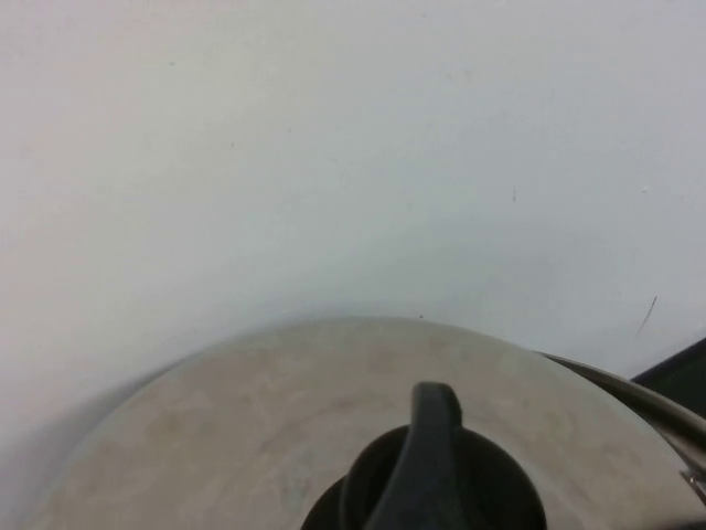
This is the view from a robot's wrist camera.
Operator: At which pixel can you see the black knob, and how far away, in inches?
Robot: (x=430, y=475), 3.2 inches
